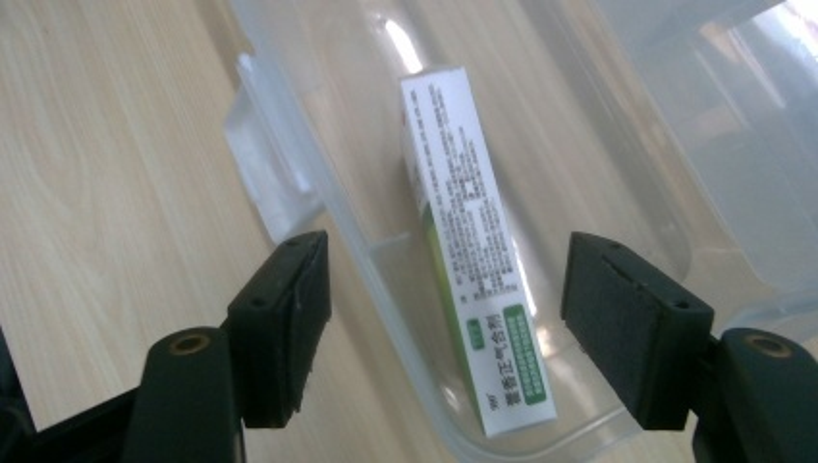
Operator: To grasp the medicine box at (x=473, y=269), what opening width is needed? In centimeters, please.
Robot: The medicine box at (x=473, y=269): about 2.9 centimeters.
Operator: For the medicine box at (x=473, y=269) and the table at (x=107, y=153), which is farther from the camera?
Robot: The table is further away.
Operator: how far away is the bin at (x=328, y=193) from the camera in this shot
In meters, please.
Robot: The bin at (x=328, y=193) sits about 0.158 meters away.
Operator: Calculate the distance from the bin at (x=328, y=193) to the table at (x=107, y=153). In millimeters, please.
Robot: ~193 millimeters
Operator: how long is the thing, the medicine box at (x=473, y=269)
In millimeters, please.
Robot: It measures roughly 139 millimeters.
